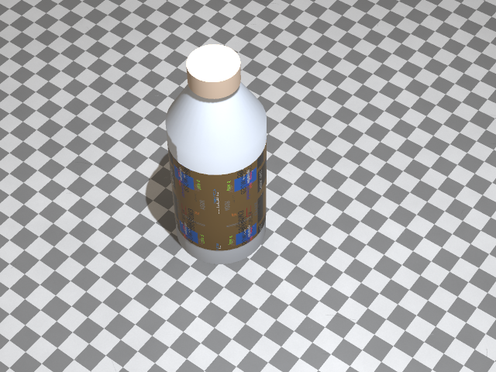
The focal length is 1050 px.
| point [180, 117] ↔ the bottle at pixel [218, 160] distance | 0.03 meters. |
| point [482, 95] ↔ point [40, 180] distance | 0.32 meters. |
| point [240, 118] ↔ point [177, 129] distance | 0.04 meters. |
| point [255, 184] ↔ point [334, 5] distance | 0.26 meters. |
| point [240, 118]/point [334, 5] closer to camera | Point [240, 118]. |
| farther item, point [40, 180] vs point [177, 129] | Point [40, 180]. |
